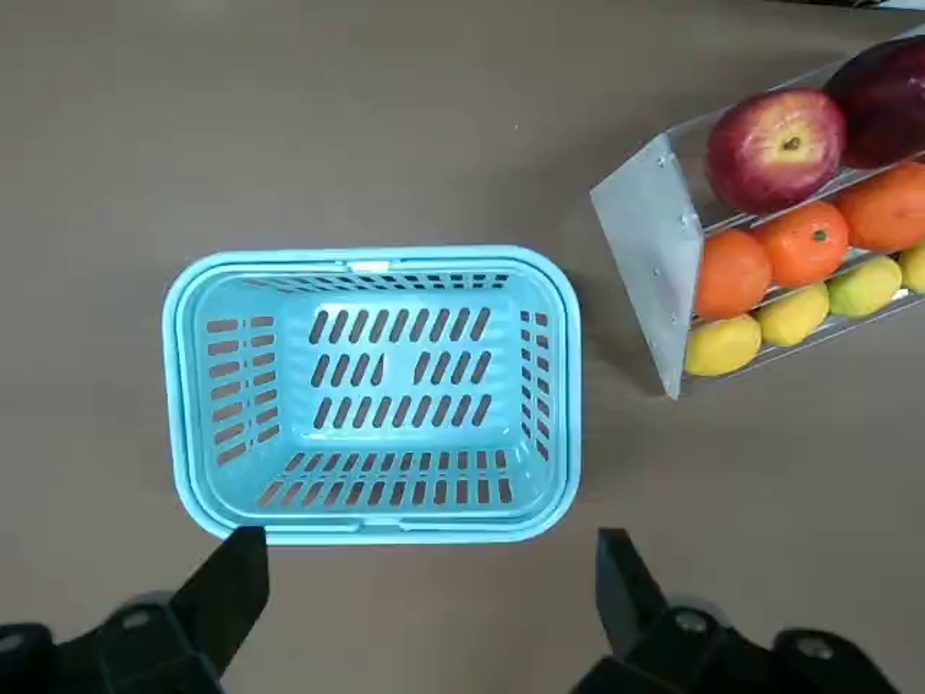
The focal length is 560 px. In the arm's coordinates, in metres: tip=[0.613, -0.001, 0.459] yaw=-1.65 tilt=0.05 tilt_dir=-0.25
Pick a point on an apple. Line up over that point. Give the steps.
Apple: at (775, 145)
Where the gripper would land: (461, 368)
Error right in the image ≈ 0.198 m
Error up in the image ≈ 0.162 m
Image right, in the arm's axes = (cos(yaw), sin(yaw)) = (cos(-1.65), sin(-1.65)) = (-0.079, -0.997)
Image up, in the arm's axes = (-sin(yaw), cos(yaw)) = (0.997, -0.079)
Move = error right · image right + error up · image up = 0.198 · (-0.079, -0.997) + 0.162 · (0.997, -0.079) = (0.146, -0.210) m
New position = tip + move = (0.613, -0.001) + (0.146, -0.210) = (0.759, -0.211) m
Distance to move = √(0.146² + (-0.210)²) = 0.256 m
Lined up to begin with (within 0.02 m)? 0.256 ≥ 0.02, so no
